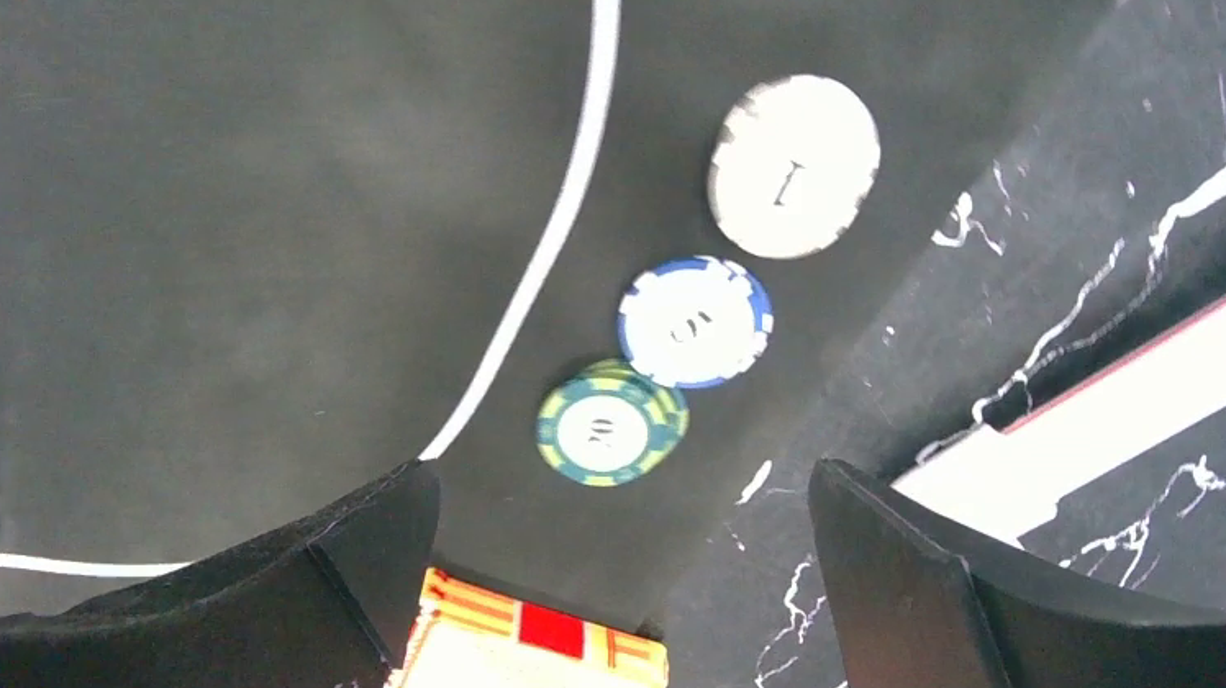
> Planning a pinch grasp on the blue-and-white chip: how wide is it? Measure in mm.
46 mm
